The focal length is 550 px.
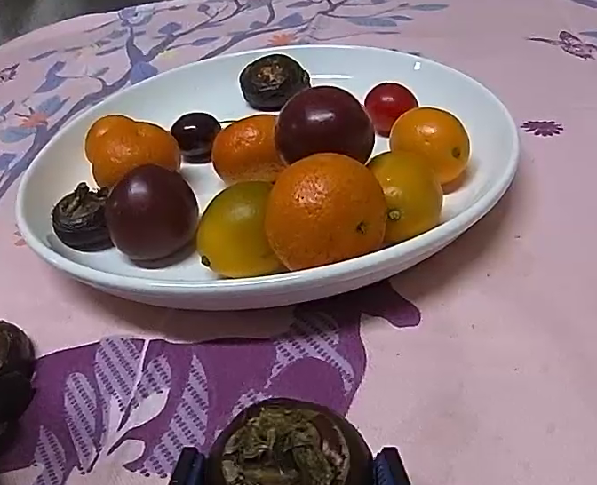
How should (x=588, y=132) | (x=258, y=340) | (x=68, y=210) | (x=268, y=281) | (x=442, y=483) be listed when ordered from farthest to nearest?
(x=588, y=132)
(x=68, y=210)
(x=258, y=340)
(x=268, y=281)
(x=442, y=483)

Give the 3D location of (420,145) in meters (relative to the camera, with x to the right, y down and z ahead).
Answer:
(0.055, -0.045, 0.243)

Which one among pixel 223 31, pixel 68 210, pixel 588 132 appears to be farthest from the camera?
pixel 223 31

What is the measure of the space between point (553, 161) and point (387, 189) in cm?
12.8

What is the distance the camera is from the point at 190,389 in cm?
18.6

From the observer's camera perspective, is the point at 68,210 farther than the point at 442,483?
Yes

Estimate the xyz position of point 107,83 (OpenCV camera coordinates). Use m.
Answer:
(-0.171, -0.150, 0.465)

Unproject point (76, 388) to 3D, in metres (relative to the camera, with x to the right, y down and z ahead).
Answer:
(-0.086, 0.054, 0.193)

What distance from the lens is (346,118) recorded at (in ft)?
0.663

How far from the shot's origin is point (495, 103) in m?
0.272

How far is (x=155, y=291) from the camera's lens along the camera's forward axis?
7.11 inches

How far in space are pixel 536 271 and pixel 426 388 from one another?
0.075 meters

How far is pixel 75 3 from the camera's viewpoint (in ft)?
3.669

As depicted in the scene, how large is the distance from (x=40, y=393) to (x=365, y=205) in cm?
14.3

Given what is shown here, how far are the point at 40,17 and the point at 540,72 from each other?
1186 mm

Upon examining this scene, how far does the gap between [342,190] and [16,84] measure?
0.495 metres

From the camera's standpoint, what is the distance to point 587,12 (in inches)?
19.96

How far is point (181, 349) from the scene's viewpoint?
19.9 centimetres

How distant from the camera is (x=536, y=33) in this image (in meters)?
0.458

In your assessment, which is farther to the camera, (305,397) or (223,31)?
(223,31)

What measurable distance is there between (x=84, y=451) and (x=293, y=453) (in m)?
0.102

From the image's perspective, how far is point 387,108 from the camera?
0.974 feet
